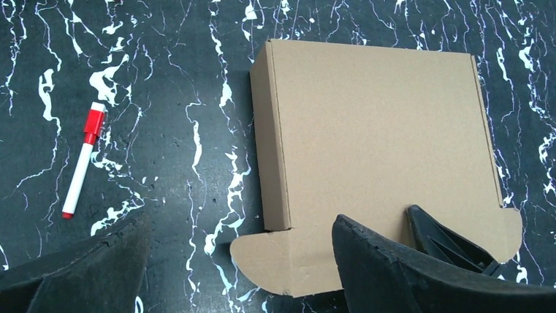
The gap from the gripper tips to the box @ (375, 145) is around 216 mm.
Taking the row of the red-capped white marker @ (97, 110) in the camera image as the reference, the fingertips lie below it.
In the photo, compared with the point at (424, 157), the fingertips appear lower.
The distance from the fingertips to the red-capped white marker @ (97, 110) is 222 mm.
